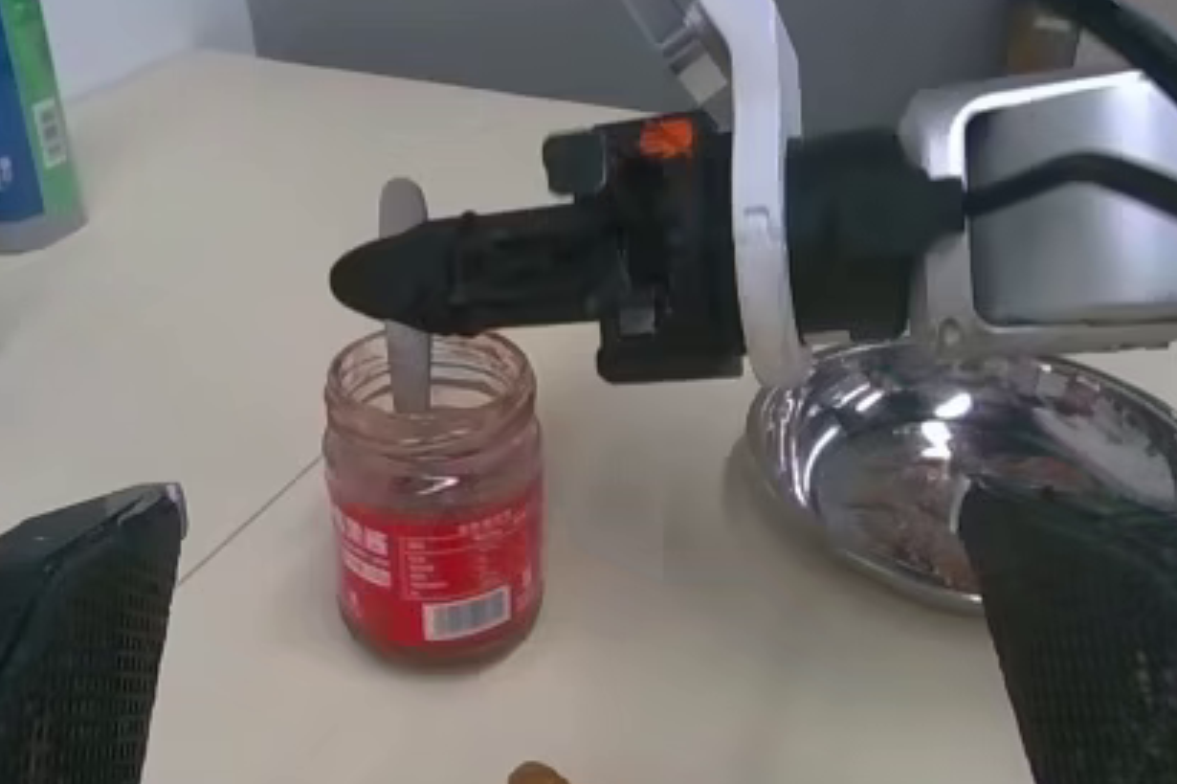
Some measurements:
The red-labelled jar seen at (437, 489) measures 5 cm across.
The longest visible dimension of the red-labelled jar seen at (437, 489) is 9 cm.
